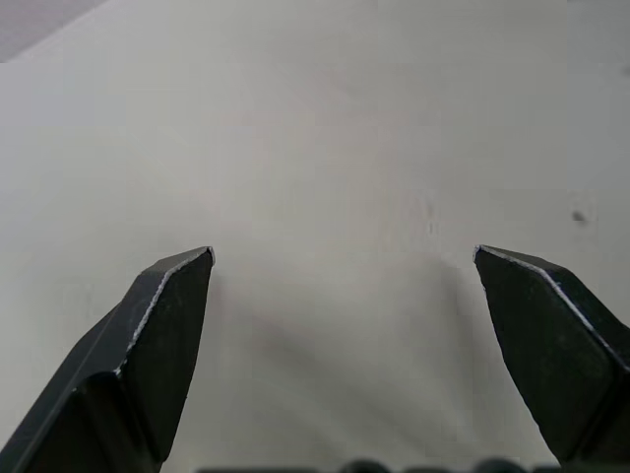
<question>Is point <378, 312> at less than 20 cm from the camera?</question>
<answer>Yes.</answer>
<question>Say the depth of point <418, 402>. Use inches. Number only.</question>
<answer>4.0</answer>
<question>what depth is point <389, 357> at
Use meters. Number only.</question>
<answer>0.110</answer>
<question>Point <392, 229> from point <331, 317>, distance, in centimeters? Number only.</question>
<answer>3.8</answer>
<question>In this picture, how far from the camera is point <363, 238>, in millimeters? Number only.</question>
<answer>134</answer>
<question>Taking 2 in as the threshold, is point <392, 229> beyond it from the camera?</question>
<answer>Yes.</answer>
